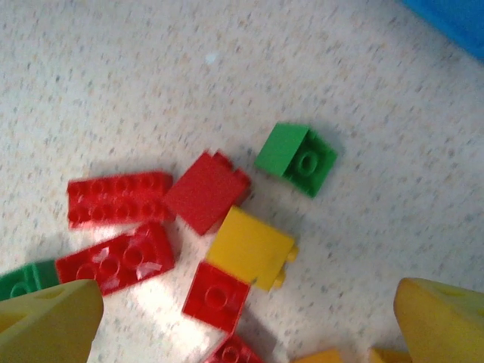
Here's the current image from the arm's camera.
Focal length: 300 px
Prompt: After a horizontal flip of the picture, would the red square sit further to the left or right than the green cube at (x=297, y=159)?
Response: right

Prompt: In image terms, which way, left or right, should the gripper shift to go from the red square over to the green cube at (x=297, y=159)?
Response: right

